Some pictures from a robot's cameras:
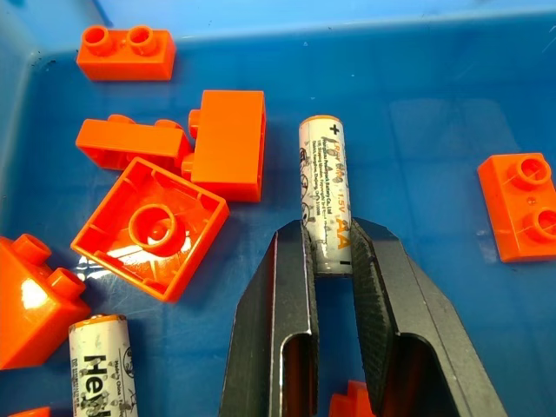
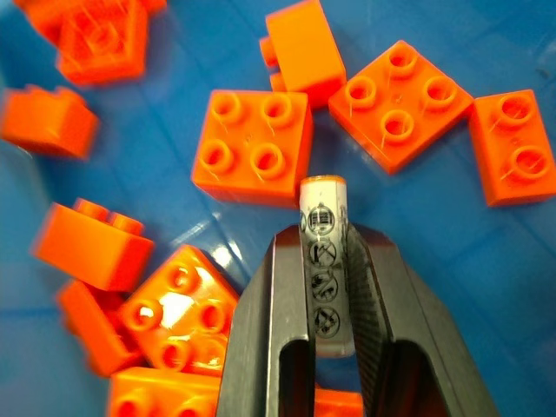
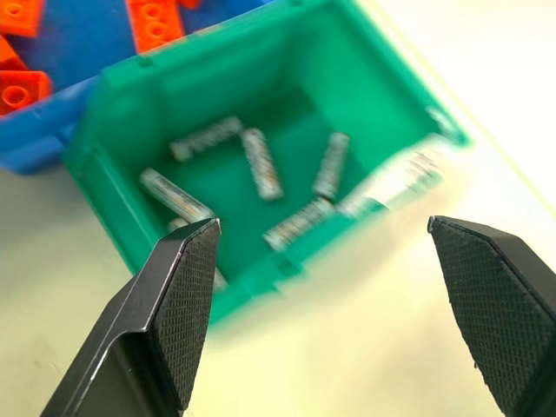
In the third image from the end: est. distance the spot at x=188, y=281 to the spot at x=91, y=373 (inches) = 1.4
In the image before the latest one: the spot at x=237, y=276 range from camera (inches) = 4.5
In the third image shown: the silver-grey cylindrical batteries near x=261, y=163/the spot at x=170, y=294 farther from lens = silver-grey cylindrical batteries near x=261, y=163
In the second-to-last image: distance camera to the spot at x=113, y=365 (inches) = 3.9
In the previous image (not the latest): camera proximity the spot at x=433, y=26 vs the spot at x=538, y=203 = spot at x=538, y=203
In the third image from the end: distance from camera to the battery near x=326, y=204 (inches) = 3.9
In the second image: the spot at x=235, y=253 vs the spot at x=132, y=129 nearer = spot at x=235, y=253
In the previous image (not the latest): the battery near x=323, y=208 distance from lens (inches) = 3.7
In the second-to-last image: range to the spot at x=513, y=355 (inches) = 3.7
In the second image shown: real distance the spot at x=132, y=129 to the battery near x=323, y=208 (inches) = 3.5
